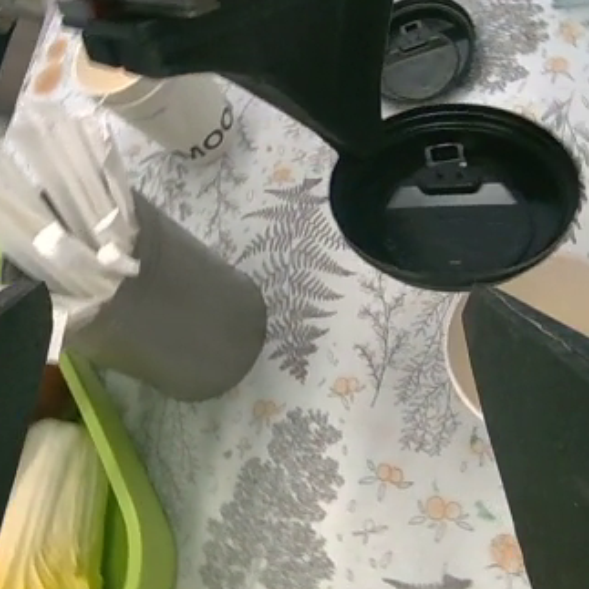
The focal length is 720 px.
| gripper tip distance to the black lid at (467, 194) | 15.4 cm |
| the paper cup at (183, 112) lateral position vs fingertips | 6.3 cm to the left |
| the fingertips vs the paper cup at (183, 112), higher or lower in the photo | lower |
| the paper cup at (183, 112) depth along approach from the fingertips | 32.8 cm |
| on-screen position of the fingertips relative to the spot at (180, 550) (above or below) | above |
